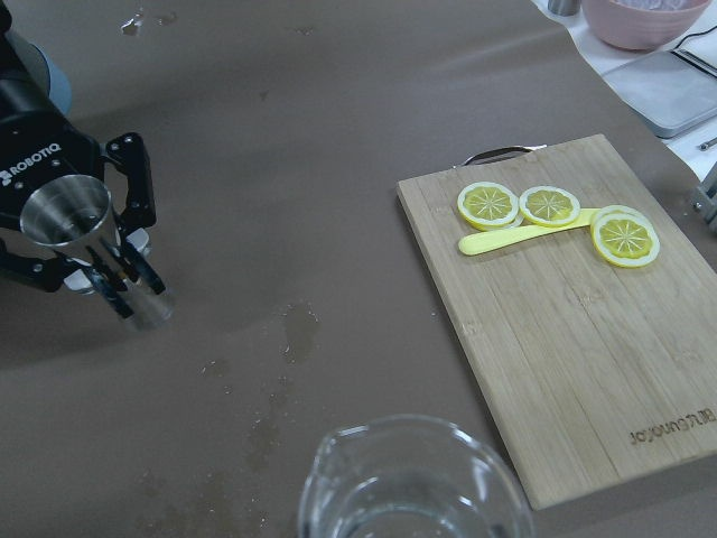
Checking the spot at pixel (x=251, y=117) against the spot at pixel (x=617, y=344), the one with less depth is the spot at pixel (x=617, y=344).
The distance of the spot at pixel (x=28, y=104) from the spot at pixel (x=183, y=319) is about 8.7 inches.
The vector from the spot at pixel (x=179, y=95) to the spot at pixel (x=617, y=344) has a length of 23.2 inches.
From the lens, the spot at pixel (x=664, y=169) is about 21.6 inches away.
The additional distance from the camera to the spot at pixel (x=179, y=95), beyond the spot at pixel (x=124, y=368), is 8.8 inches.
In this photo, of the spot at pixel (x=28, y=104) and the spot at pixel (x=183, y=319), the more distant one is the spot at pixel (x=183, y=319).
